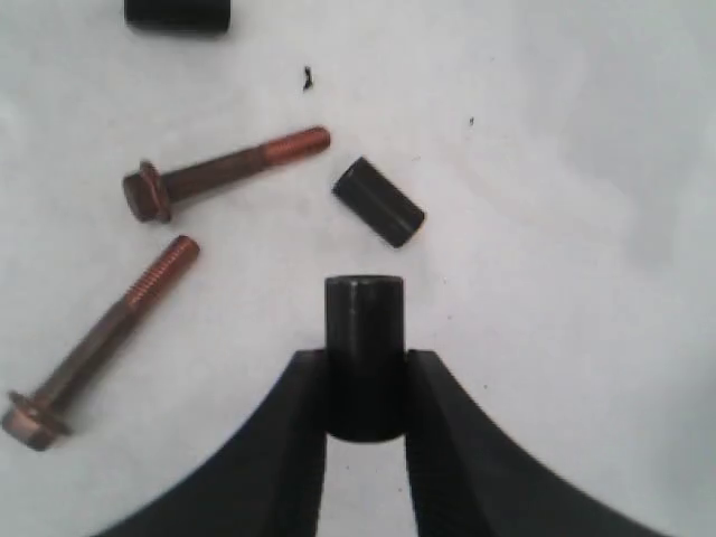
Of the loose sleeve @ [379, 201] and the held sleeve @ [364, 337], the one farther from the camera is the loose sleeve.
In this photo, of point [200, 81] and point [631, 115], the more distant one is point [631, 115].
Relative to the camera, point [431, 125] sits at a depth of 24.6 centimeters.
Going straight from the loose sleeve @ [379, 201] to the held sleeve @ [364, 337] covers 11.3 centimeters.
The camera is separated from point [344, 289] by 10.9 centimeters.
From the viewpoint of this photo, point [101, 244] is 19.1 centimeters away.
